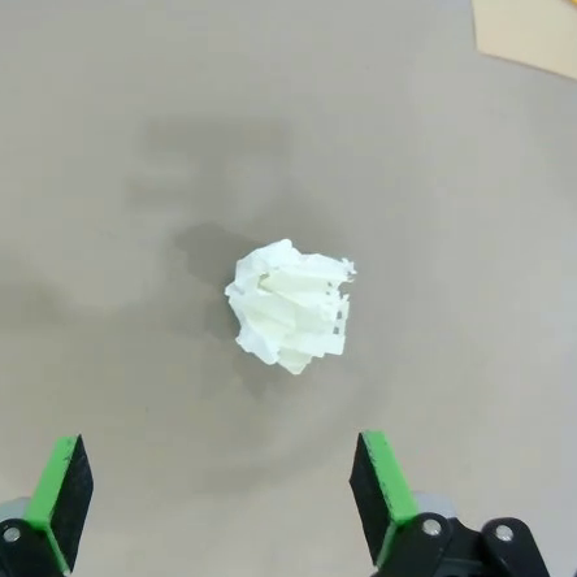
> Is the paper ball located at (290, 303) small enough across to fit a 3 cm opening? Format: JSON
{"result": false}
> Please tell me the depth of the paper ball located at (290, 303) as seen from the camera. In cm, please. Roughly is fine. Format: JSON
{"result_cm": 24}
